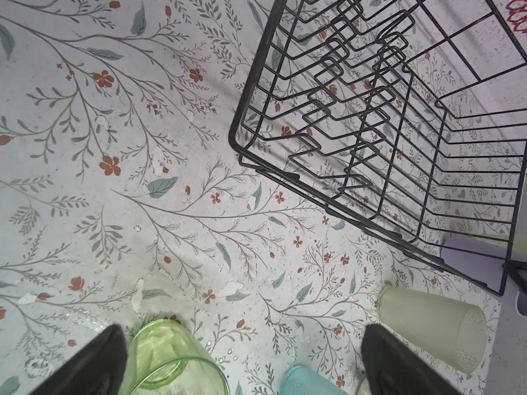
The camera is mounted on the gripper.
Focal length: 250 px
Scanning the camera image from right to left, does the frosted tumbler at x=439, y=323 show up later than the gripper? no
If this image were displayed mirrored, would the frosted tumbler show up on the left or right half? left
